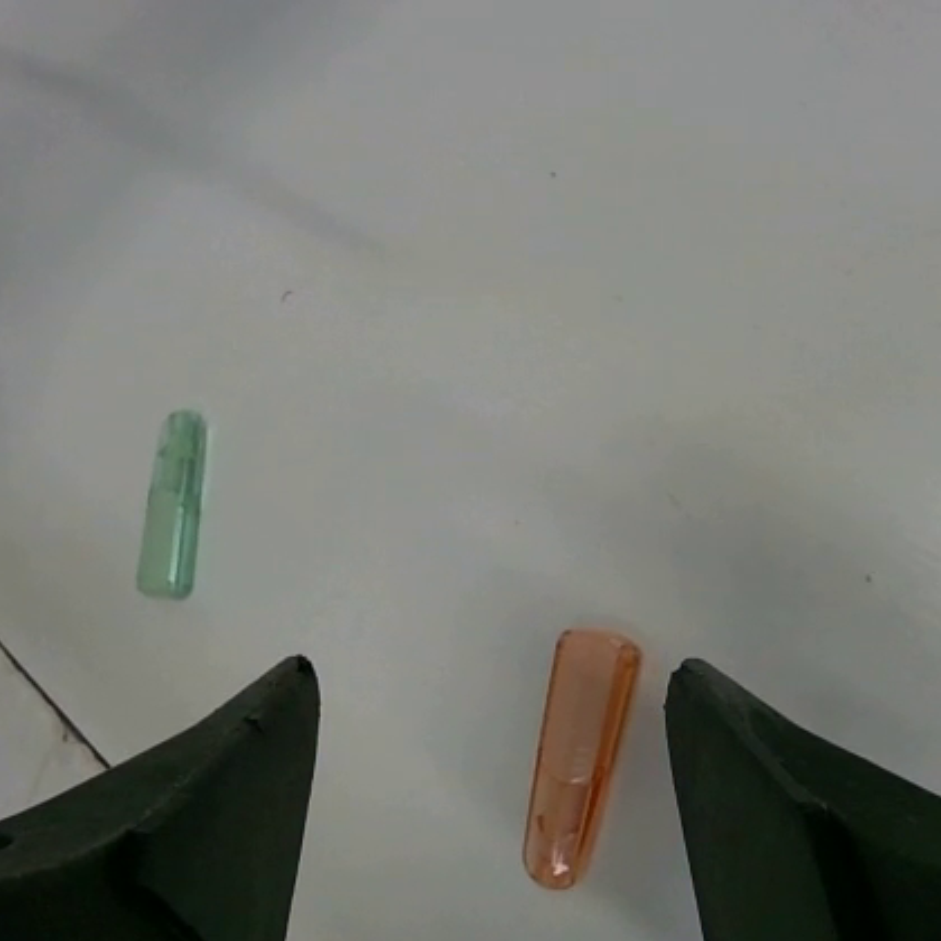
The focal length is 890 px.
Input: Compared to 0.011 meters, is the orange capsule wider? (yes/no)
Output: Yes
Input: From the camera, how far is the orange capsule? Use m.
Output: About 0.282 meters from the camera.
Input: Figure out the length of the orange capsule. Use m.
Output: Maybe 0.085 meters.
